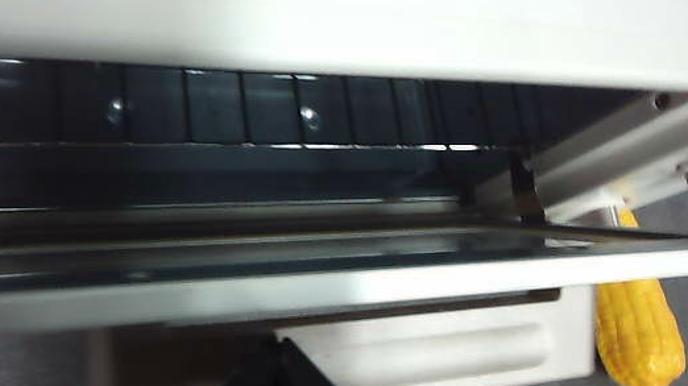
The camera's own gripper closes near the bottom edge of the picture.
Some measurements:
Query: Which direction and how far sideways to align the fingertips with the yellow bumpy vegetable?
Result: Approximately 21 centimeters to the right.
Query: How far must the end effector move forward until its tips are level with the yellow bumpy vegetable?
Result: The yellow bumpy vegetable is 20 centimeters ahead.
